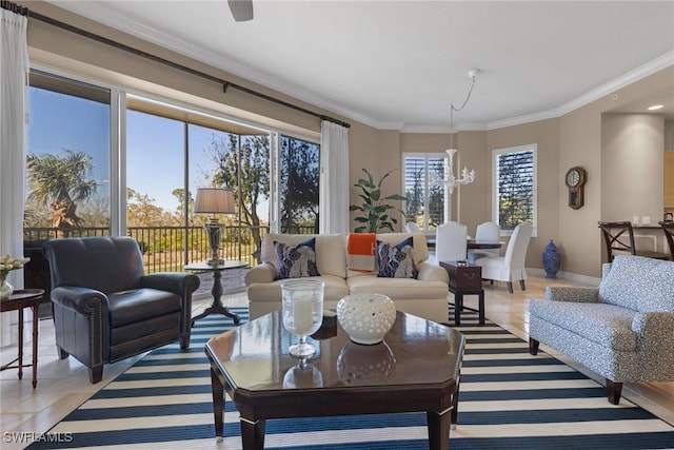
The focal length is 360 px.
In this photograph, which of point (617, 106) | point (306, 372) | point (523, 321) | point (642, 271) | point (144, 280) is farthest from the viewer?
point (617, 106)

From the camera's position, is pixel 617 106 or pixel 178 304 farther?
pixel 617 106

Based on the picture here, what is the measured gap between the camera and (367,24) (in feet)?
11.6

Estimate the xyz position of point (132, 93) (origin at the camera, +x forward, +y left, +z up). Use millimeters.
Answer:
(3838, 2192, 1409)

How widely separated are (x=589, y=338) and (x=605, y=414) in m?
0.42

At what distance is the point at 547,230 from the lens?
21.5 feet

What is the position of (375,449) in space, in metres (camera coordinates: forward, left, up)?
(1.65, -0.18, -1.03)

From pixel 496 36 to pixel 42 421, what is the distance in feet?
15.6

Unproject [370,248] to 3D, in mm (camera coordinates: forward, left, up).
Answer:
(3889, -360, -251)

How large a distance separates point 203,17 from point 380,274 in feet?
9.89

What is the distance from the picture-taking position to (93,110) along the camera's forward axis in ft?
11.8

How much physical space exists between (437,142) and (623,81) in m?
3.13

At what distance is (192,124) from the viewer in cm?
587

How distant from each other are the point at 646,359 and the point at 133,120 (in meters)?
6.16

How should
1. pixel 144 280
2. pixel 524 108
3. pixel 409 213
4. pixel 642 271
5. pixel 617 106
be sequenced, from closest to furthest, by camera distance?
pixel 642 271 → pixel 144 280 → pixel 617 106 → pixel 524 108 → pixel 409 213

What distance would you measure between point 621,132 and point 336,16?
16.1 ft

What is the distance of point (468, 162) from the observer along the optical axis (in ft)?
23.9

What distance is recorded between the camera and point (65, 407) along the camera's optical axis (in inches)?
79.2

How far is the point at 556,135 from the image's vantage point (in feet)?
21.0

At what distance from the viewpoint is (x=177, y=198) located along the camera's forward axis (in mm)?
5824

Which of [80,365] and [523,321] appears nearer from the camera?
[80,365]

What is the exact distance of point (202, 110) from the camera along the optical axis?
454 centimetres

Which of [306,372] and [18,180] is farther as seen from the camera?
[18,180]
